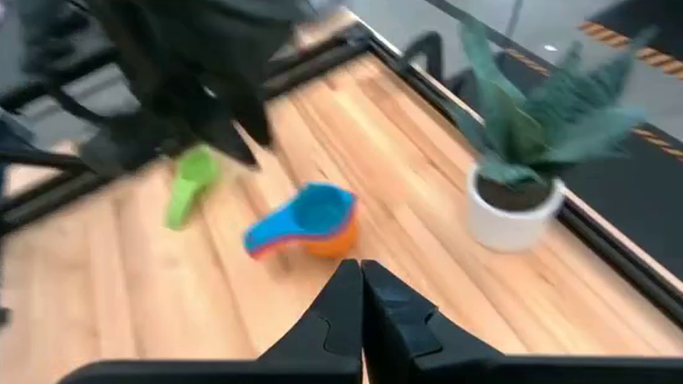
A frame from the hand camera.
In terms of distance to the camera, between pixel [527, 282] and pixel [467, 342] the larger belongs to pixel [527, 282].
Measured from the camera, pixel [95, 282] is 56 centimeters away.
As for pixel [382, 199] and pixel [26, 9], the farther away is pixel [26, 9].
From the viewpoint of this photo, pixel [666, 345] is 39 centimeters away.
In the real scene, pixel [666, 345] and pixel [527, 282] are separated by 13 centimeters, point to point.
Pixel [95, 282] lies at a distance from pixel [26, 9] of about 87 centimeters.
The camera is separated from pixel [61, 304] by 54 centimeters.
